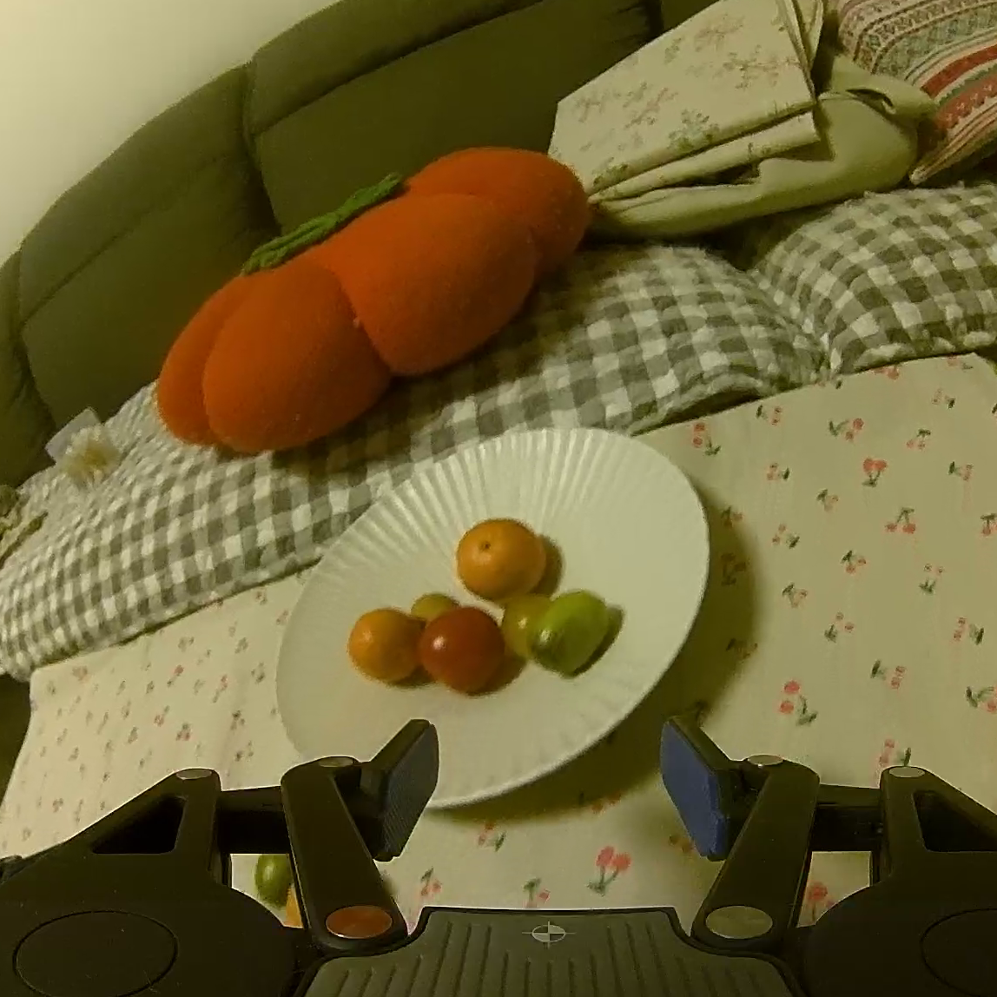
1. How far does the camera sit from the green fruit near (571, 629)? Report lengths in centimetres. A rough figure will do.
25
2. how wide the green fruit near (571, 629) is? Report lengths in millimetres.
26
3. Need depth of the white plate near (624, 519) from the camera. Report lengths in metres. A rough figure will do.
0.30
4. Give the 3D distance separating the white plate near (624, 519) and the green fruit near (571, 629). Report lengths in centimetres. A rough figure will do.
7
